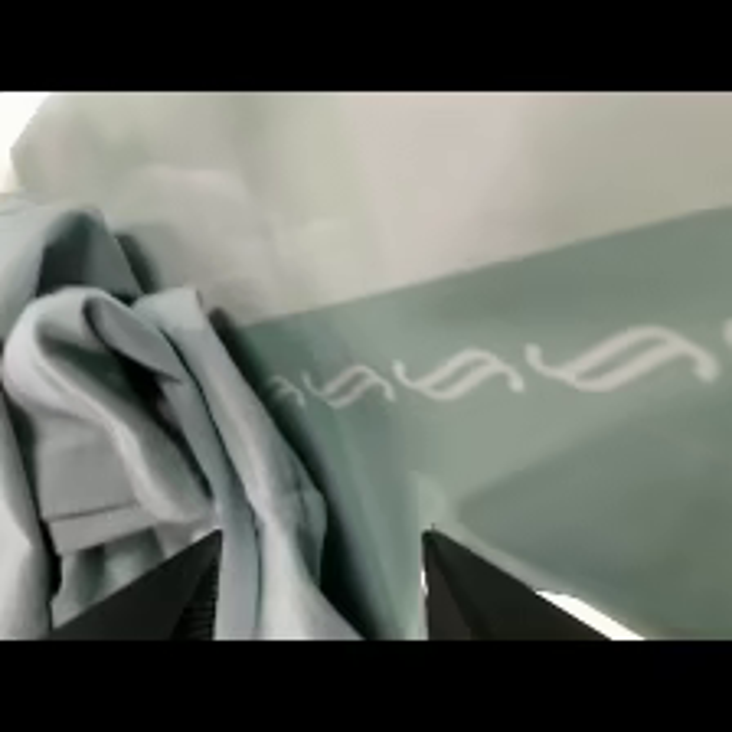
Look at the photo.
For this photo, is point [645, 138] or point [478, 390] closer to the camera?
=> point [645, 138]
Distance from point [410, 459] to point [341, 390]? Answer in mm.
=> 23 millimetres
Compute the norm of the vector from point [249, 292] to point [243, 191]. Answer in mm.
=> 26 millimetres
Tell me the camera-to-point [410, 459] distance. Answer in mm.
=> 162 millimetres
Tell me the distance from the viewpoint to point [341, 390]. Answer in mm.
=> 172 millimetres
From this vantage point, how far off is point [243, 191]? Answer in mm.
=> 174 millimetres
